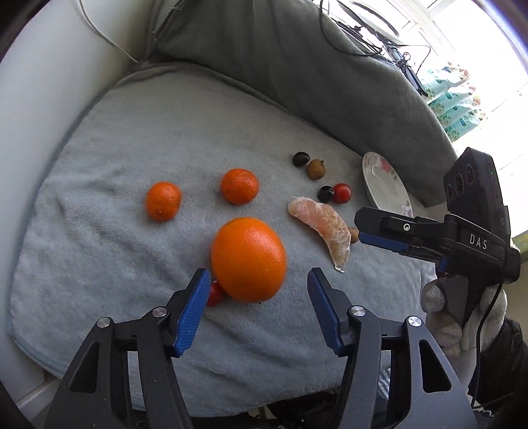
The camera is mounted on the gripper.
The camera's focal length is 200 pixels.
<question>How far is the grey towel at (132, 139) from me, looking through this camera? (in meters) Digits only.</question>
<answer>0.193</answer>
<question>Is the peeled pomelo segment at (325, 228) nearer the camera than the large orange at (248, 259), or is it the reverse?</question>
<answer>large orange</answer>
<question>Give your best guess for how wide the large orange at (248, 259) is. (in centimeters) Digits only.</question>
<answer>6.3</answer>
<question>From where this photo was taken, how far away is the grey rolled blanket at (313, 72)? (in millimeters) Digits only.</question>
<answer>245</answer>
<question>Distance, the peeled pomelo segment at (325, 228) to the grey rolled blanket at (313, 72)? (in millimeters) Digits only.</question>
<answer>236</answer>
